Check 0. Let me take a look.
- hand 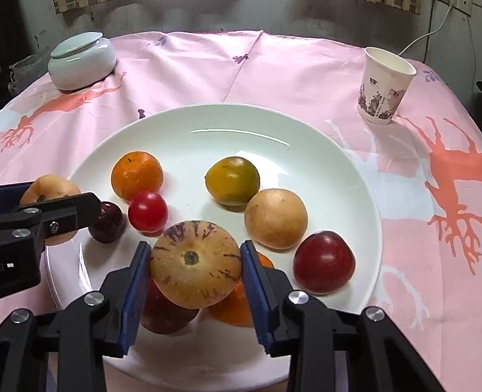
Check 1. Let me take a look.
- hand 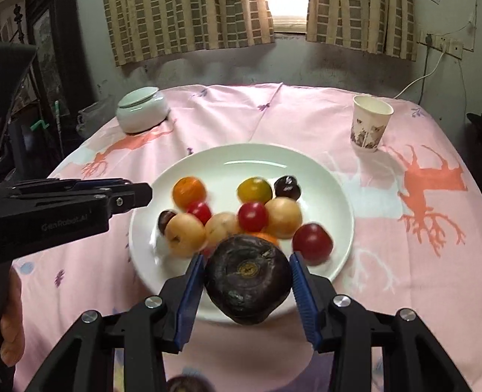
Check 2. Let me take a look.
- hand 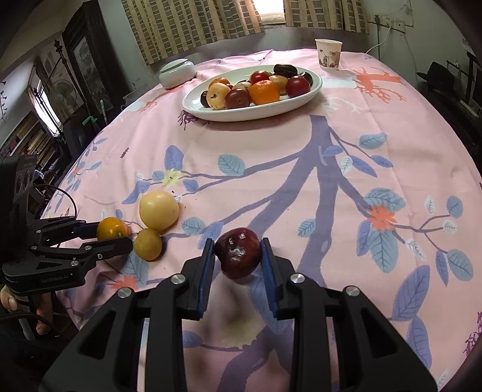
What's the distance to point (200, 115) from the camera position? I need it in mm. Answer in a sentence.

As far as I can tell, point (200, 115) is 251 millimeters from the camera.

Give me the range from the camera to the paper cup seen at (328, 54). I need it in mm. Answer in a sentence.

From the lens, the paper cup seen at (328, 54) is about 314 millimeters away.

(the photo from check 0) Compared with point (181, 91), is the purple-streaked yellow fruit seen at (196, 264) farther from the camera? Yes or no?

no

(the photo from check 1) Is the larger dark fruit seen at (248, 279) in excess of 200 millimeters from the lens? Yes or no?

no

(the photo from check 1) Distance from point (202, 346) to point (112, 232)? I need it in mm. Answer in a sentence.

A string stretched from point (112, 232) to point (202, 346) would measure 202 millimeters.

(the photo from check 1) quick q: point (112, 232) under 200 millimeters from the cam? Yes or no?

no

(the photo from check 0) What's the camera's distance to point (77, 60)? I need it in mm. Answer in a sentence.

Measured from the camera, point (77, 60) is 344 millimeters away.

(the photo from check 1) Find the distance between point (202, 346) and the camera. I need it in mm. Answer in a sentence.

Point (202, 346) lies at roughly 175 millimeters from the camera.

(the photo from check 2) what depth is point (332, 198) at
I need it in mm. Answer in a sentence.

In camera coordinates, point (332, 198) has a depth of 147 millimeters.

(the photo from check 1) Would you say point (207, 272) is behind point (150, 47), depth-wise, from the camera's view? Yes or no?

no

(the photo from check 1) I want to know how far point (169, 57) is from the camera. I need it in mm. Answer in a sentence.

From the lens, point (169, 57) is about 1049 millimeters away.

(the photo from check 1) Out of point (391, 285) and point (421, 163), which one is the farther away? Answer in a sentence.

Depth comparison of point (391, 285) and point (421, 163): the farther is point (421, 163).

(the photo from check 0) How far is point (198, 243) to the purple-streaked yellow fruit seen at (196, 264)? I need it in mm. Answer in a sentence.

In the real scene, point (198, 243) and the purple-streaked yellow fruit seen at (196, 264) are separated by 9 millimeters, point to point.

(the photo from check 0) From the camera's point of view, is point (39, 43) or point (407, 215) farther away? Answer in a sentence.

Depth comparison of point (407, 215) and point (39, 43): the farther is point (39, 43).

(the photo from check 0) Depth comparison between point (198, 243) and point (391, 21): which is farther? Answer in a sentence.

As for point (198, 243) and point (391, 21), the farther away is point (391, 21).

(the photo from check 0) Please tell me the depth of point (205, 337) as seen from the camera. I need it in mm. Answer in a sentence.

The distance from the camera to point (205, 337) is 148 millimeters.

